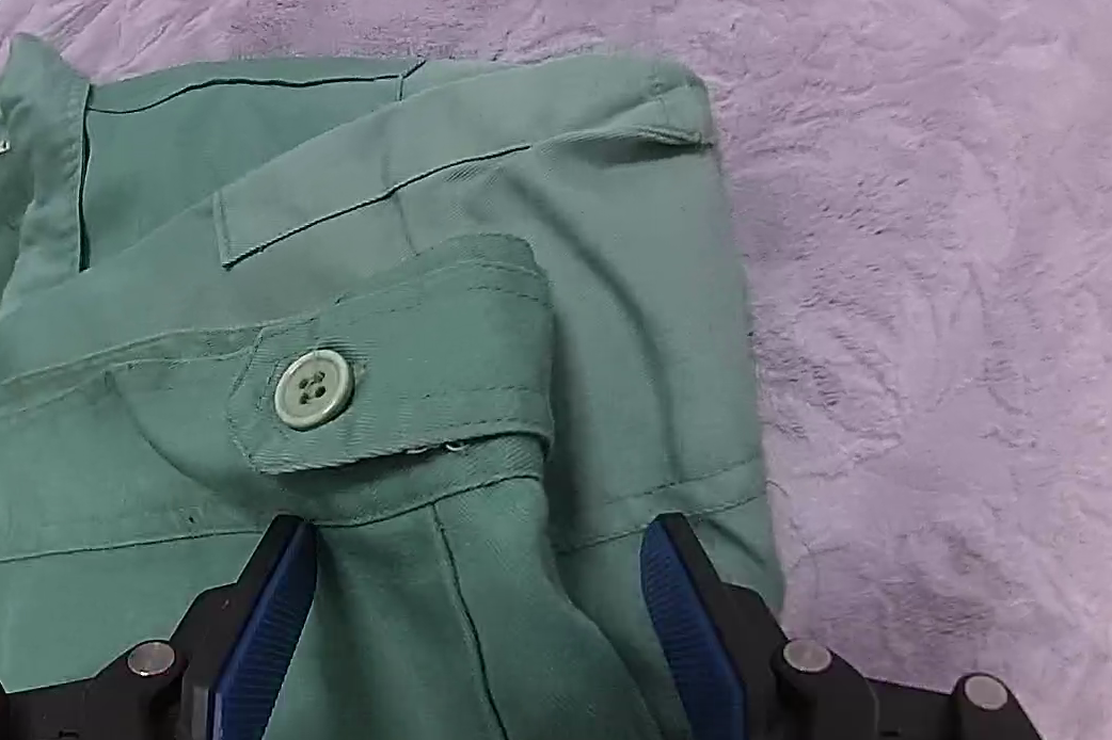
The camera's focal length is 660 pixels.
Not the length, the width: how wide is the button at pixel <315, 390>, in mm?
About 16 mm
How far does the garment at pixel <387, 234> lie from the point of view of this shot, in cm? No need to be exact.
About 15 cm
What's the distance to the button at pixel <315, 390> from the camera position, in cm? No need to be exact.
About 12 cm
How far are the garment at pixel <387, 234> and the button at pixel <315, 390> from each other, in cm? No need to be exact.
About 5 cm
